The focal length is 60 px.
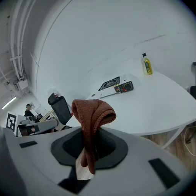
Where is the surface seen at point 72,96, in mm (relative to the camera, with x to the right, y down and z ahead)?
(-570, -30, 1198)

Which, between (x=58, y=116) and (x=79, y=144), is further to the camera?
(x=58, y=116)

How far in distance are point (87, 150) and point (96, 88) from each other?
81.6cm

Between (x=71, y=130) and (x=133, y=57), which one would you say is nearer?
(x=71, y=130)

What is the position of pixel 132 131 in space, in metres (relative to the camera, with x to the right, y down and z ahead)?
(0.151, 0.143, 0.212)

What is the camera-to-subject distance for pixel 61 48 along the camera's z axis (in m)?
0.624

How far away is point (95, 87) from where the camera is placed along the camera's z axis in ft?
2.819

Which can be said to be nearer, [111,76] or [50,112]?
[111,76]

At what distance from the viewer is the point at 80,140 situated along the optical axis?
0.247 feet

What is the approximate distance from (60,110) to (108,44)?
123.6 centimetres

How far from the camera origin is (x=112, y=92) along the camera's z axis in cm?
49.5

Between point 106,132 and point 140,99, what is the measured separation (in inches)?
13.60

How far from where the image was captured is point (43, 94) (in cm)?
190.3

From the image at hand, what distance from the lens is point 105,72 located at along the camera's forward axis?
2.249 feet

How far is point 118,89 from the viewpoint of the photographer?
0.455 metres

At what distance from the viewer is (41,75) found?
1191 millimetres

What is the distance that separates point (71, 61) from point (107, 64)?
0.534 metres
